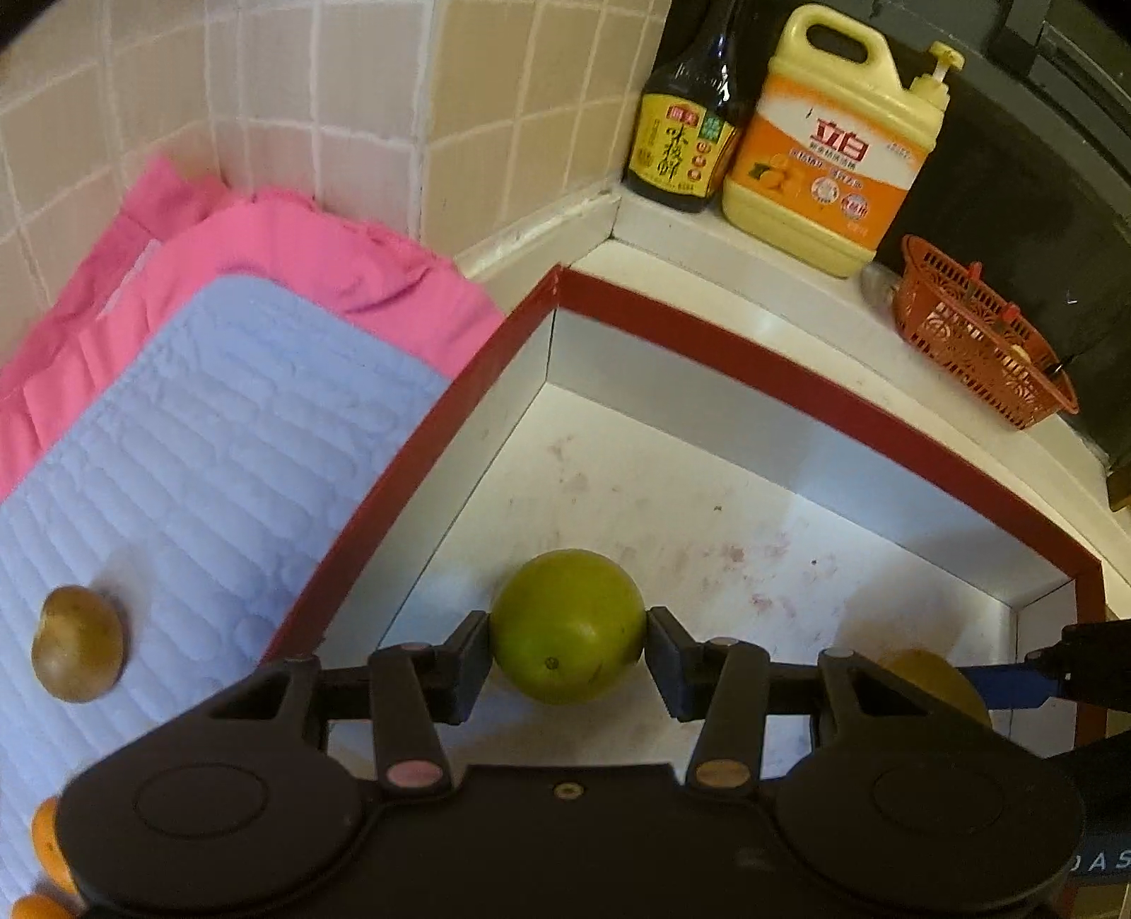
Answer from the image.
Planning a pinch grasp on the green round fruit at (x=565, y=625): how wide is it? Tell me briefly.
roughly 4.3 cm
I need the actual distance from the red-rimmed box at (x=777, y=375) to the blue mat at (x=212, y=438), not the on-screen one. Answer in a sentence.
It's about 24.8 cm.
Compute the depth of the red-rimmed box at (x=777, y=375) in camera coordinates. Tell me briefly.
18.9 cm.
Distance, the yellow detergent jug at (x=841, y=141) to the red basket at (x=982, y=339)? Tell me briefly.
Just about 19.0 cm.
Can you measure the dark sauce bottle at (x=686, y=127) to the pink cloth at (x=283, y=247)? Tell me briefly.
About 30.9 cm.
